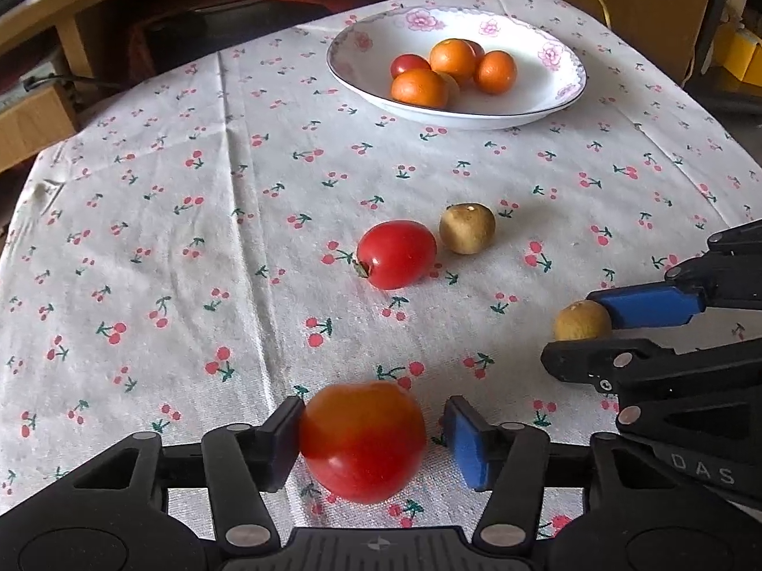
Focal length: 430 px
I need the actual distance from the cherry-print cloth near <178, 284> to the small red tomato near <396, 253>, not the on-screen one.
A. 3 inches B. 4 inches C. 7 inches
B. 4 inches
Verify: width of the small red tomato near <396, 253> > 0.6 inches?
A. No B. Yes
B. Yes
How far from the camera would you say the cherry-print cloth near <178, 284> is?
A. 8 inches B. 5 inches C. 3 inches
A. 8 inches
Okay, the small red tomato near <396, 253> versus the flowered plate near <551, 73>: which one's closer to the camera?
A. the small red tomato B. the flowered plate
A. the small red tomato
